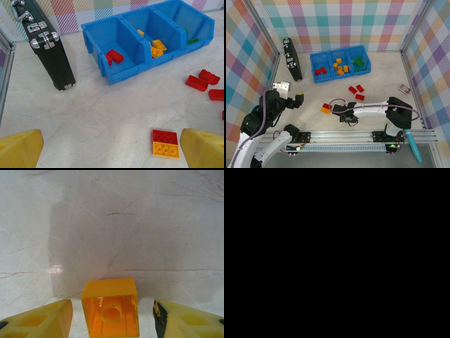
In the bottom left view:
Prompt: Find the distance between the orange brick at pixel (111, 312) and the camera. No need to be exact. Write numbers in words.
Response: nine centimetres

